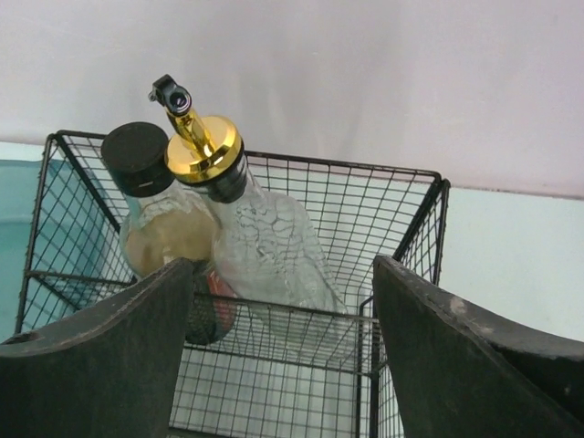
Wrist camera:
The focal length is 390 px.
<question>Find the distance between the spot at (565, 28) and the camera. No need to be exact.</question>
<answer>14 in</answer>
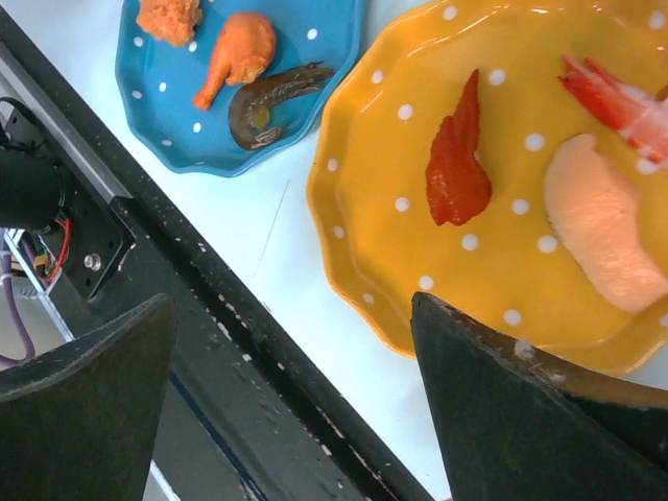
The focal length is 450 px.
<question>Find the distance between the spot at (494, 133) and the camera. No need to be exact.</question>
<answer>9 in</answer>
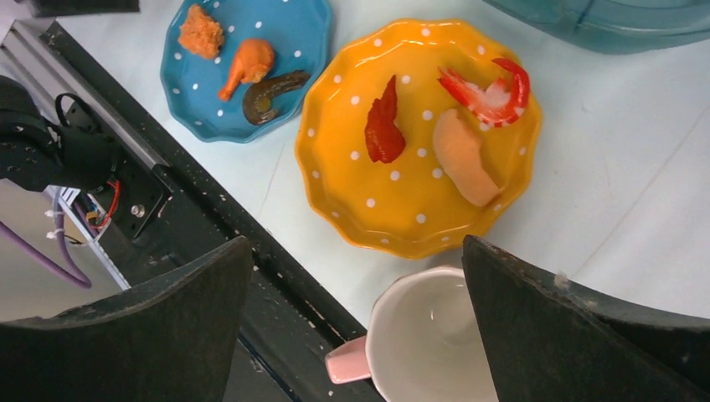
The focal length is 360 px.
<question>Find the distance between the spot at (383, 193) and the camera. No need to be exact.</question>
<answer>12 in</answer>
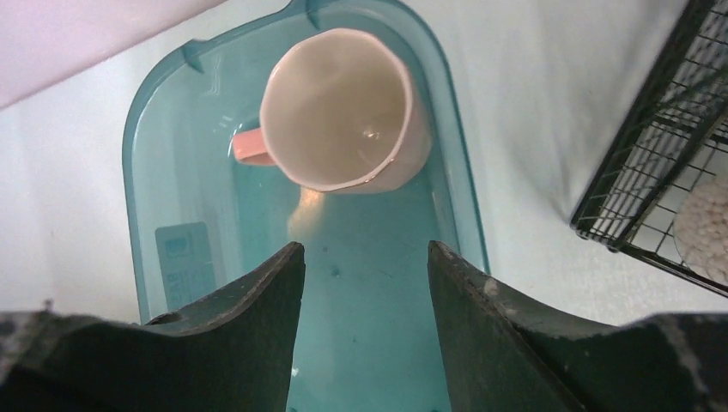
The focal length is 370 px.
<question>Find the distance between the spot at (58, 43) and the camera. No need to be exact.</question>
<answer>14 in</answer>
